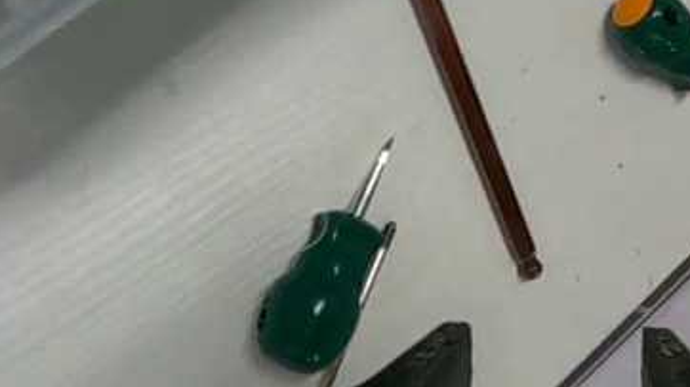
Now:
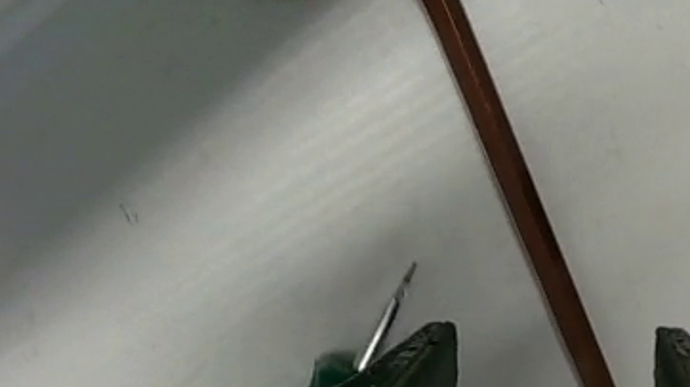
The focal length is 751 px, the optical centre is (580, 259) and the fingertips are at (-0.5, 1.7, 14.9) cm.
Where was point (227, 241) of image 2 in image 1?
[245, 117]
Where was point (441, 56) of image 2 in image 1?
out of view
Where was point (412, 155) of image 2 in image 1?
[385, 58]
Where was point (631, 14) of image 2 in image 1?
out of view
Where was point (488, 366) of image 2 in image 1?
[443, 226]
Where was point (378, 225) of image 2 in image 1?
[359, 111]
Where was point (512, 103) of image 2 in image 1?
[456, 25]
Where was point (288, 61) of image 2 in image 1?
out of view
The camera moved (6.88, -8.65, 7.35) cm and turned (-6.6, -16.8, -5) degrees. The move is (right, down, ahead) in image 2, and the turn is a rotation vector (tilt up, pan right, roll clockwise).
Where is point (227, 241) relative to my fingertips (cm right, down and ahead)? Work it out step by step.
In image 1: (245, 117)
Lens distortion: small
With the camera's turn undone = (245, 117) rotated by (6.6, 16.8, 5) degrees = (495, 21)
Disparity in x = 495 - 227 = 268 px
Pixels from centre = 495 - 580 = -85 px
Depth = (focal length * move right - pixels from centre * move ahead) / disparity = (751 * 6.88 - (-85) * 7.35) / 268 = (5166.88 - (-624.75)) / 268 = 5791.63 / 268 = 21.6 cm
Right of the camera = (x - centre x) * depth / focal length = (227 - 580) * 21.6 / 751 = -10.2 cm
Down from the camera = (y - centre y) * depth / focal length = (241 - 259) * 21.6 / 751 = -0.5 cm
From the fingertips = (right, down, depth) - fingertips = (-10.2, -0.5, 21.6) - (-0.5, 1.7, 14.9) = (-9.7, -2.2, 6.7) cm
Between the fingers? no
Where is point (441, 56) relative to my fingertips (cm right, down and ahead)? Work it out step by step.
In image 1: out of view, so can't triangulate
Depth ~ 22.0 cm
Right of the camera = (x - centre x) * depth / focal length = (441 - 580) * 22.0 / 751 = -4.1 cm
Down from the camera = (y - centre y) * depth / focal length = (56 - 259) * 22.0 / 751 = -5.9 cm
From the fingertips = (right, down, depth) - fingertips = (-4.1, -5.9, 22.0) - (-0.5, 1.7, 14.9) = (-3.6, -7.6, 7.1) cm
Between the fingers? no
